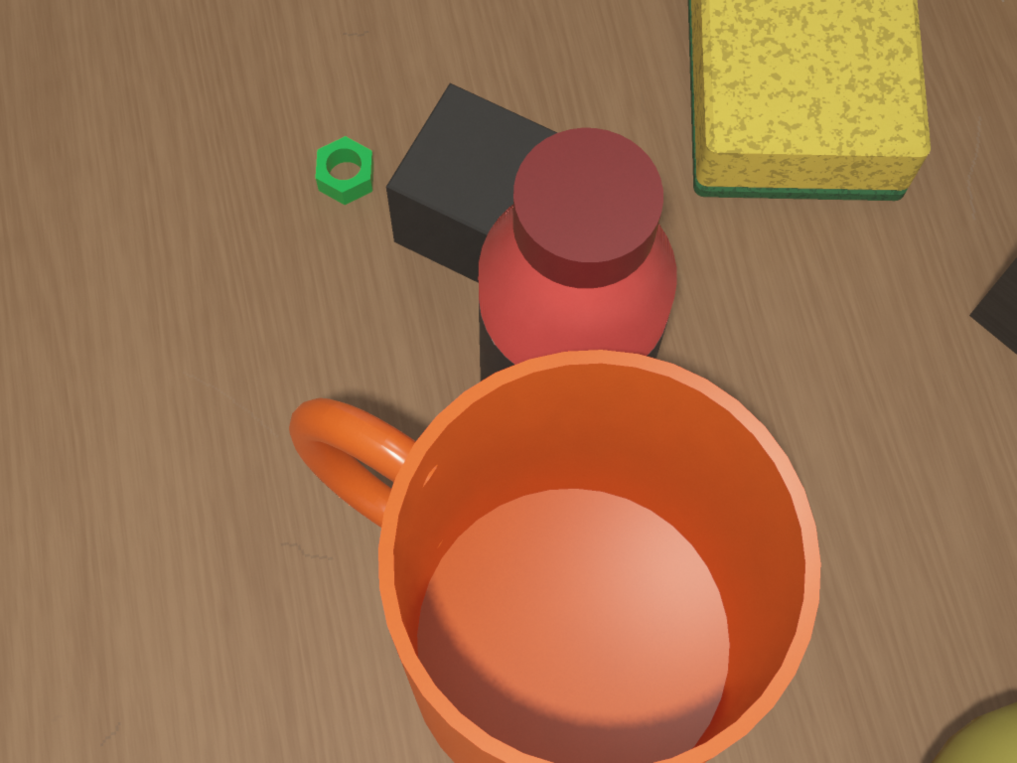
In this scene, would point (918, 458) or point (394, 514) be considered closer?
point (394, 514)

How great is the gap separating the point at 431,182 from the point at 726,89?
89 mm

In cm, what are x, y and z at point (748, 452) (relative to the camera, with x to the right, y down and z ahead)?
(5.1, 1.5, 30.6)

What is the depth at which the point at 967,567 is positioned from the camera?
39.3 cm

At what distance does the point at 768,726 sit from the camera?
14.87 inches

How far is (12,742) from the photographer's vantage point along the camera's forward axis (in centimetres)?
37.4

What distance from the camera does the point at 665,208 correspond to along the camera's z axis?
0.43 m

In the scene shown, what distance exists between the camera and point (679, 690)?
0.38 metres

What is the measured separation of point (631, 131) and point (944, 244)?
0.10 meters

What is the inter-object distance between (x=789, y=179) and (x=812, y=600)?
6.57 inches

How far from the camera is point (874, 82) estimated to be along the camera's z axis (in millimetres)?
408

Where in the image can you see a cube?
[459, 178]

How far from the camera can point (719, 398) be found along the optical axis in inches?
11.80

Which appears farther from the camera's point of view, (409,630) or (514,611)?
(514,611)

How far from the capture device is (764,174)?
414 millimetres

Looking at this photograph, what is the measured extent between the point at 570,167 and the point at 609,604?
139 millimetres

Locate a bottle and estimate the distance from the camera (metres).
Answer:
[577, 254], 0.284 metres

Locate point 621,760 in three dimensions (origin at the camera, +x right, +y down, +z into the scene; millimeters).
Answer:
(29, 97, 370)

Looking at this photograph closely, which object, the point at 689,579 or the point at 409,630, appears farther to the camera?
the point at 689,579
